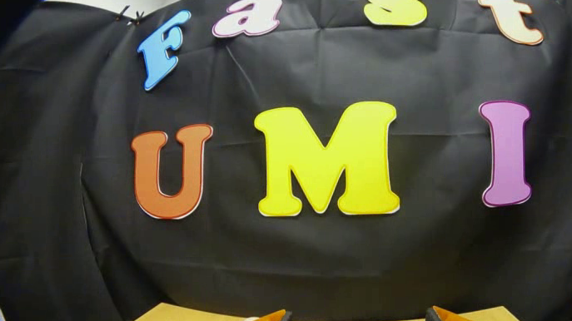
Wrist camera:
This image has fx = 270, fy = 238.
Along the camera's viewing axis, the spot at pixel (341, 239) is 54.0 centimetres out.
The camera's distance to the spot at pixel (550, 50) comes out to 41.9 centimetres.
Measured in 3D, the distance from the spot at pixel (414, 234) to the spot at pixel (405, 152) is 20.7 centimetres.
